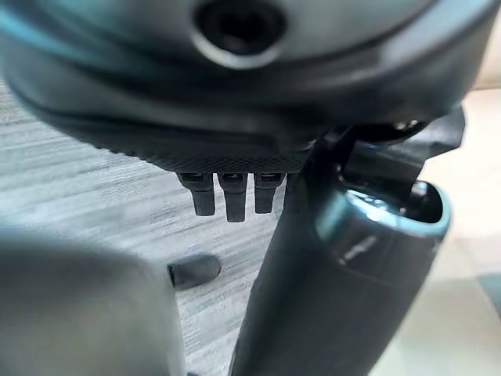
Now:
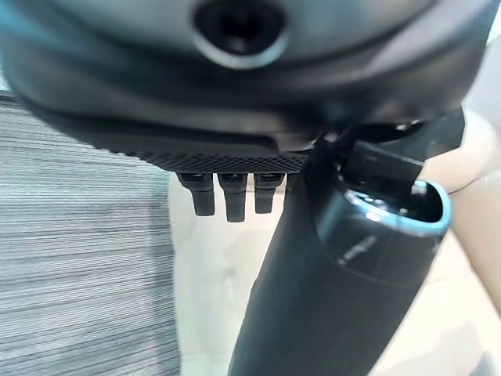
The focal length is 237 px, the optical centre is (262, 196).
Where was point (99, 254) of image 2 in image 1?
hidden
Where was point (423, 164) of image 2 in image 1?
on the gripper
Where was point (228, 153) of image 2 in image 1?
on the gripper
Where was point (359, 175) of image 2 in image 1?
on the gripper
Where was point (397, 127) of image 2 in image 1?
on the gripper
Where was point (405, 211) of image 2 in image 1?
on the gripper
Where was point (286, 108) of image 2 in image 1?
on the gripper
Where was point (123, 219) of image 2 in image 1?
hidden
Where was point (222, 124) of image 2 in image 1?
moved
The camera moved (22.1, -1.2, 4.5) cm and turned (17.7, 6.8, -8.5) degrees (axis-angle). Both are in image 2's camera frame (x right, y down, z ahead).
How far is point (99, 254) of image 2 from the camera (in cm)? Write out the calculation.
Match in image 1: hidden, so can't triangulate
Depth by eye ~ 61.0 cm
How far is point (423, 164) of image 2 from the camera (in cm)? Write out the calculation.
Match in image 1: it moves with the camera, so can't triangulate
Depth by eye ~ 6.4 cm
